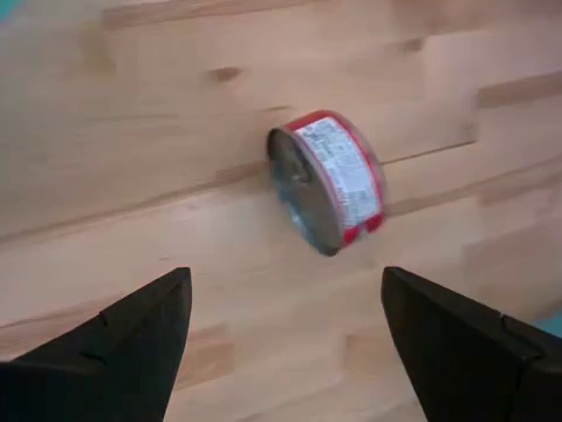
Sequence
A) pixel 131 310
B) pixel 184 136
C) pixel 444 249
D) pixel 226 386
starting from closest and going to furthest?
1. pixel 131 310
2. pixel 184 136
3. pixel 226 386
4. pixel 444 249

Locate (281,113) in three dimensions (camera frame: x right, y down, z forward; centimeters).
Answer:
(0.0, -6.7, 26.3)

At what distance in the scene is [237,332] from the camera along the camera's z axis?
0.929ft

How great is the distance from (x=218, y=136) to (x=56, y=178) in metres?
0.10

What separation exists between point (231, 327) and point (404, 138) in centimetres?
19.6

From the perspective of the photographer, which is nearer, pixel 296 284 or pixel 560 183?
pixel 296 284

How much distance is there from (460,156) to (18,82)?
1.055ft

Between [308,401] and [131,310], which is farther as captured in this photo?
[308,401]

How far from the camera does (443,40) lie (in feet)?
0.97

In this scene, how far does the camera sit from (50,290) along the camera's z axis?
23.4 centimetres

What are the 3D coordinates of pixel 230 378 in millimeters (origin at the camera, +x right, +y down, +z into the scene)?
(-40, 129, 289)

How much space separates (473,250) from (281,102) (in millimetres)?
221

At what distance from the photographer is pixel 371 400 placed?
0.34 meters

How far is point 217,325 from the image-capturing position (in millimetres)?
277

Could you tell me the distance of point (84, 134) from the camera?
0.736 feet

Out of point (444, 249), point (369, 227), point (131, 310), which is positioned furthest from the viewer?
point (444, 249)

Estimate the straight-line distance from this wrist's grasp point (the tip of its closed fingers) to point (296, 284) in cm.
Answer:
18.6

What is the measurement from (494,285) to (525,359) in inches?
13.69

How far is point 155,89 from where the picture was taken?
233 mm

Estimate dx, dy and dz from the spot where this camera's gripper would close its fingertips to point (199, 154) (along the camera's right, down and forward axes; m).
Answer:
(-0.057, -0.058, 0.140)

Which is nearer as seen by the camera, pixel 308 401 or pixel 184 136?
pixel 184 136

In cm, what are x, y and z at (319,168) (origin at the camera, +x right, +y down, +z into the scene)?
(1.9, -2.2, 19.7)

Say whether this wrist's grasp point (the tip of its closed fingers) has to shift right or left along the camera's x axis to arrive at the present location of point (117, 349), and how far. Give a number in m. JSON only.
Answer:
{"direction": "left", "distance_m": 0.029}

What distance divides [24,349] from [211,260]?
0.444ft

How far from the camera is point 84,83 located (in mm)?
220

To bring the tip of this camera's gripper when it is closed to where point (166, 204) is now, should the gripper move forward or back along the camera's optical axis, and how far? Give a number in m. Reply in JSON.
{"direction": "forward", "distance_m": 0.139}

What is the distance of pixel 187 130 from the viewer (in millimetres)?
244
